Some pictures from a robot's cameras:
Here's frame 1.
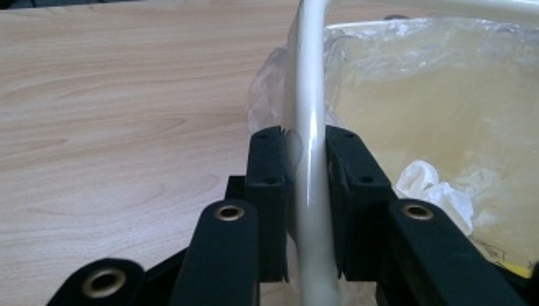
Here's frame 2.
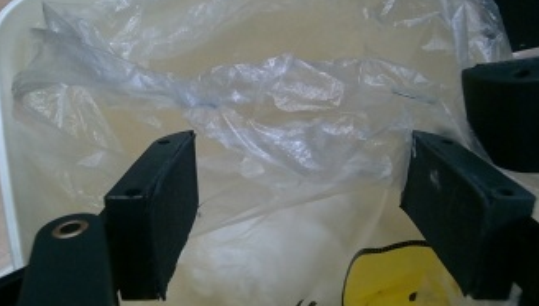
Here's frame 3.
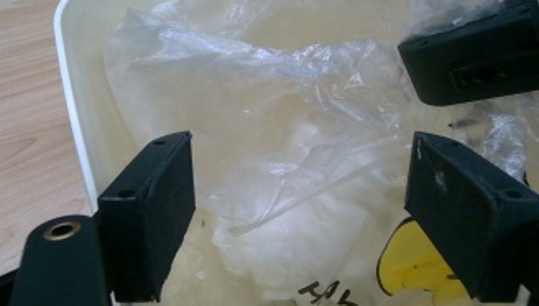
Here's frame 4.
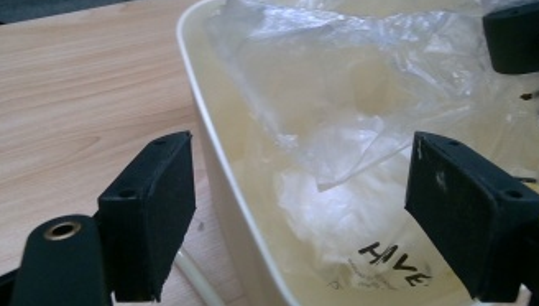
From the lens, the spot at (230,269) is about 238 millimetres away.
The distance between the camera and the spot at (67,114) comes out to 294 millimetres.
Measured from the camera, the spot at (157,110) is 304 millimetres away.
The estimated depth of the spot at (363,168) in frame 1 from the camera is 83 millimetres.
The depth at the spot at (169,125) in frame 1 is 312 millimetres.
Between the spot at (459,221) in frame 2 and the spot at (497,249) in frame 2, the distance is 10 millimetres.
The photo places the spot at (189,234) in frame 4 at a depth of 248 millimetres.
